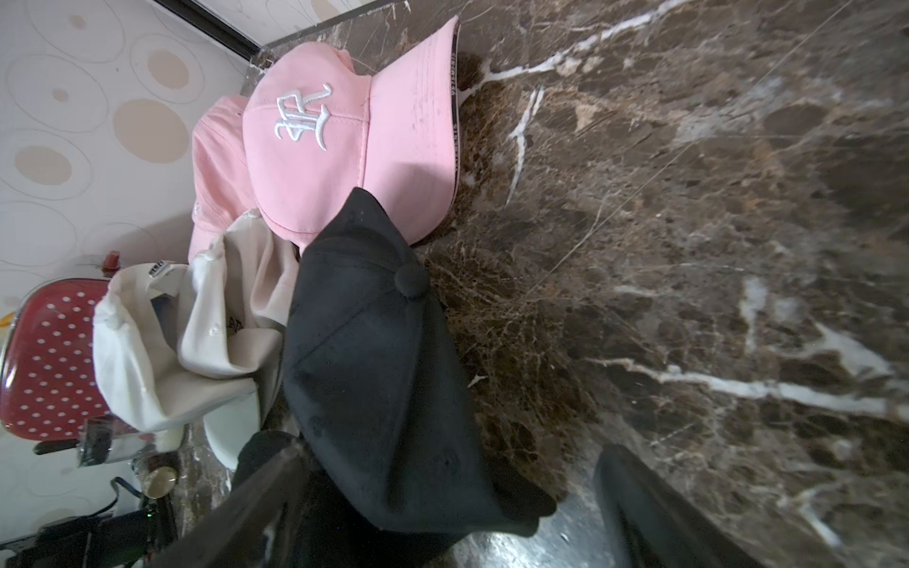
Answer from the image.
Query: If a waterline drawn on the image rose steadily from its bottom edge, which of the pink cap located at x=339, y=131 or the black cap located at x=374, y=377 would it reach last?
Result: the pink cap
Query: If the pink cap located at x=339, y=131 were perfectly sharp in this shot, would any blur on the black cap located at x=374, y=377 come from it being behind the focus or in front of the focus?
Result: in front of the focus
